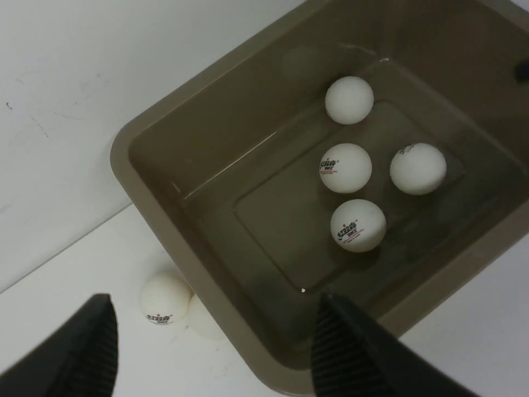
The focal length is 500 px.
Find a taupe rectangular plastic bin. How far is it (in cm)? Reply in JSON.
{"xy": [216, 153], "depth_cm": 42.5}
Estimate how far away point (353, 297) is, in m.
0.375
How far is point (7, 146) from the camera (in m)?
0.319
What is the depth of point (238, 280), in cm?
39.5
